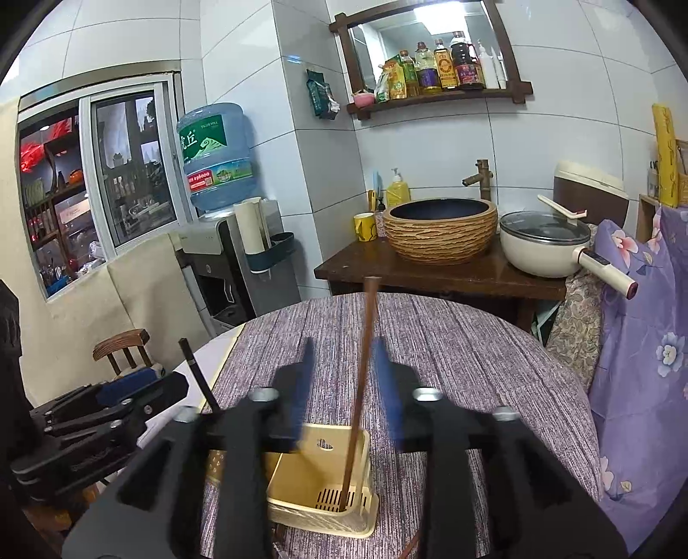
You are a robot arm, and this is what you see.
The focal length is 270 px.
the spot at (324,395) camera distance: 15.4 in.
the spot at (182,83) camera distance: 30.7 in.
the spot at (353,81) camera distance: 36.8 in.
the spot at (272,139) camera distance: 32.8 in.
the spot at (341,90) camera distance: 37.7 in.
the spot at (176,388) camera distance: 5.1 in.
